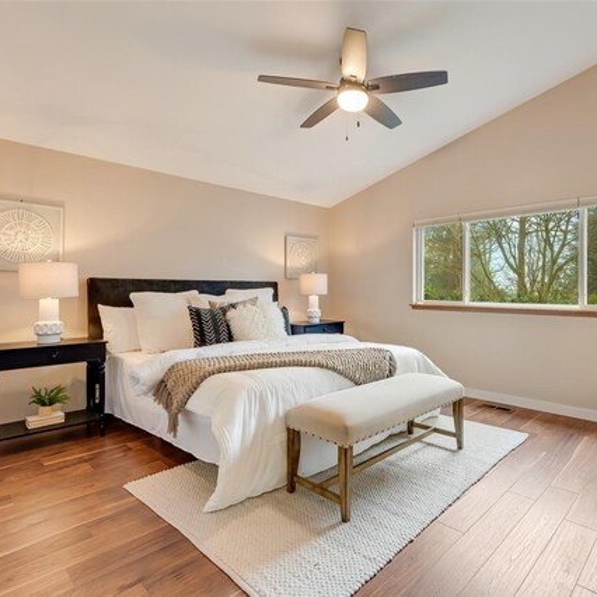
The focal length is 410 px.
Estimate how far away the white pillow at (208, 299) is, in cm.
379.7
